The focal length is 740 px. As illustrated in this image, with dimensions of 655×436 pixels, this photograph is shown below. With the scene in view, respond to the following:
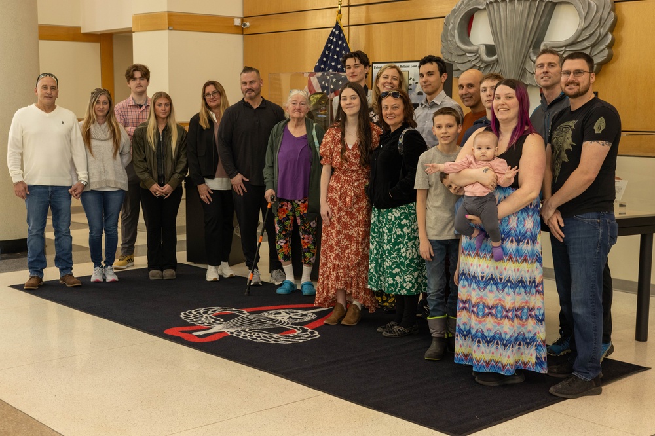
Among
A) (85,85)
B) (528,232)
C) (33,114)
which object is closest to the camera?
(528,232)

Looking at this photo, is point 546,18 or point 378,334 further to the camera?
point 546,18

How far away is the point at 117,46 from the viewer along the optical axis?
13031 millimetres

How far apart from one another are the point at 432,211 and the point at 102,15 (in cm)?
914

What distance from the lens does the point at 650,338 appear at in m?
4.90

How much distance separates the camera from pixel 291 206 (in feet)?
19.7

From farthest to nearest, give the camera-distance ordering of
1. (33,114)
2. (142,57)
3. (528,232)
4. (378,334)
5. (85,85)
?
(85,85) > (142,57) > (33,114) > (378,334) > (528,232)

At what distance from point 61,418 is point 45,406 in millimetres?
203

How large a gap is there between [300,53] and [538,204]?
645cm

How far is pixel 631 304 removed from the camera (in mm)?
5773

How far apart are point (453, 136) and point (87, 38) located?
392 inches

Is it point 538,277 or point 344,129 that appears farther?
point 344,129

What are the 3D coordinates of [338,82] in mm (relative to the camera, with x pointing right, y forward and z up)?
(102, 6605, 1210)

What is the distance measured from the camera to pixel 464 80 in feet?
16.0

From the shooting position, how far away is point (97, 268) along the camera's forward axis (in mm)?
6477

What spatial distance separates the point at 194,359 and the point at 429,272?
147cm

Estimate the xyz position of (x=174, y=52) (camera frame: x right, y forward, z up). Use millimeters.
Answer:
(-2047, 9930, 2222)

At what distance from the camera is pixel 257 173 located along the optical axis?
630cm

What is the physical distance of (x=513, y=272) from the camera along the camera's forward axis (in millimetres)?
3760

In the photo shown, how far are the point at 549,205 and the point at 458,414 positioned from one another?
1.17 m

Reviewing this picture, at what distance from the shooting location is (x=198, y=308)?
18.2 ft

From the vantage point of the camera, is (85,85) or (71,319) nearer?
(71,319)

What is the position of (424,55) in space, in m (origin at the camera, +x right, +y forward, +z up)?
(1.05, 8.09, 1.78)
